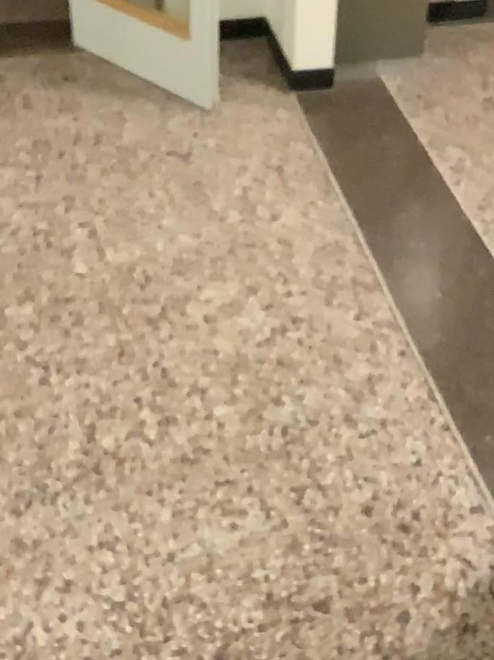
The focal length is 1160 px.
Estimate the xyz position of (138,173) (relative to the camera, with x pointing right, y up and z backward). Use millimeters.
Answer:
(-412, 591, -4423)

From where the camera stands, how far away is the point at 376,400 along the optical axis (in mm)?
3341

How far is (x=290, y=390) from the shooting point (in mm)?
3385

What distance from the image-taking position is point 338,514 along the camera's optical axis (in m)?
2.97

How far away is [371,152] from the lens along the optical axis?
454 cm

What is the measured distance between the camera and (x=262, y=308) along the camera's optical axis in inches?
146

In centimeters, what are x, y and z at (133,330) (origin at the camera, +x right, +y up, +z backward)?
(-36, 0, -362)

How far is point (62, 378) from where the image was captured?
343cm

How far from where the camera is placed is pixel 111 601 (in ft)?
8.99

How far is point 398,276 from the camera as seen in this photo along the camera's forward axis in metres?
3.85

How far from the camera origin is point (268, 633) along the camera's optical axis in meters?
2.66
